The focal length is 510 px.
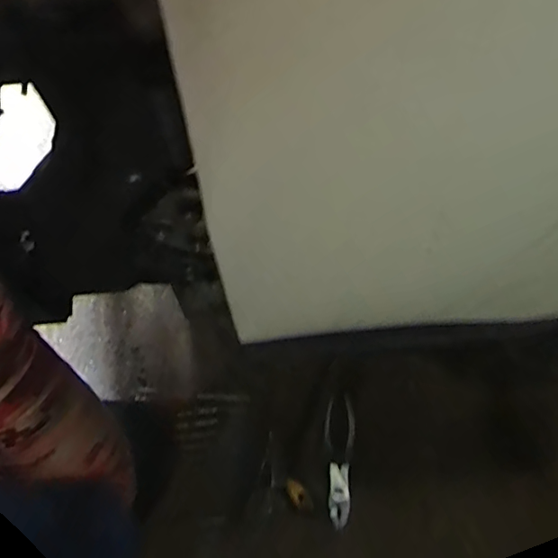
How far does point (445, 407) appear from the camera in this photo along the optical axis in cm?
76.3

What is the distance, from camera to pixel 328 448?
0.782 meters

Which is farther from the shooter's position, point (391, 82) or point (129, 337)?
point (129, 337)

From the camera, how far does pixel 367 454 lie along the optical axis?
92.0 cm

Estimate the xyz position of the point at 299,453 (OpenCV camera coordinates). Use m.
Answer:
(0.031, 0.267, 0.778)

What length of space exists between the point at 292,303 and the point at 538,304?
205 millimetres

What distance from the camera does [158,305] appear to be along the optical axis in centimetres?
90.1

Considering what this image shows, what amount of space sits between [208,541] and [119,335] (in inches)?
14.12

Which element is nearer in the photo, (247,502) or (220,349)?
(247,502)

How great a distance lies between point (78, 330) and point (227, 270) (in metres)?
0.516

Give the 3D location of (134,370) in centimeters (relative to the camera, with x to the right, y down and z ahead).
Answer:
(-24.0, 15.2, 84.5)

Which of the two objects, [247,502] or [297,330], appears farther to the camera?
[247,502]

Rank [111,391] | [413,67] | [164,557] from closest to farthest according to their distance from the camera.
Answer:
[413,67]
[164,557]
[111,391]

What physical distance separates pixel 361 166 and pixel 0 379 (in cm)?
32.4

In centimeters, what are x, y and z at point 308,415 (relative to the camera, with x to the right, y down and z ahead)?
(4.6, 21.6, 80.5)

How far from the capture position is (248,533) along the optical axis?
0.736 m

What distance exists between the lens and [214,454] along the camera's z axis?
785 mm

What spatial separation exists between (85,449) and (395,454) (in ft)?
1.991

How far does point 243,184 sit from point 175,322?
471 mm

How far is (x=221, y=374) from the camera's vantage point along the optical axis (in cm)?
83.6

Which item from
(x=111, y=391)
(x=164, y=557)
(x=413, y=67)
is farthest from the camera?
(x=111, y=391)

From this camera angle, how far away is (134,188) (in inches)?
10.75

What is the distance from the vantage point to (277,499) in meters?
0.741
